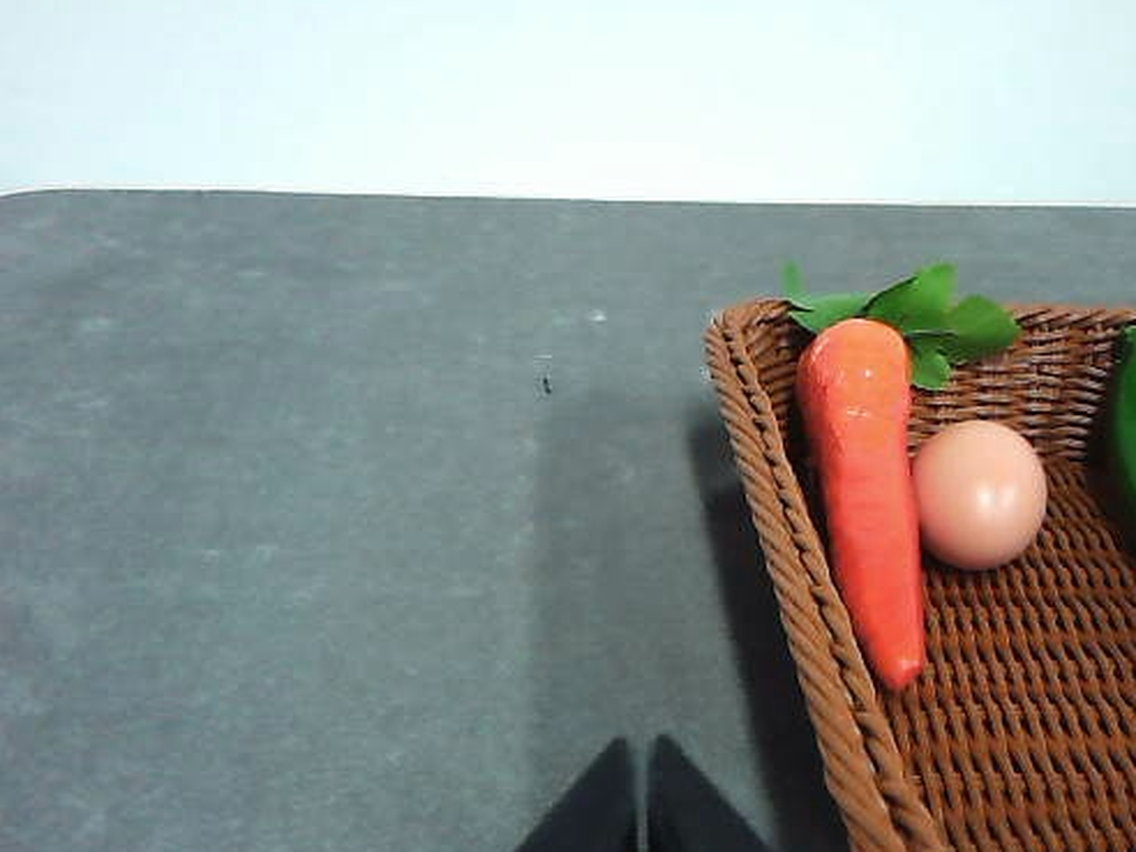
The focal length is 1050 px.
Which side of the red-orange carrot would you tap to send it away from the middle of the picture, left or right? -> Left.
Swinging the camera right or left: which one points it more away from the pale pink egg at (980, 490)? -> Left.
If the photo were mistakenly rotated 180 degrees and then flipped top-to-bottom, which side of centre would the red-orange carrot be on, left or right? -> Left.
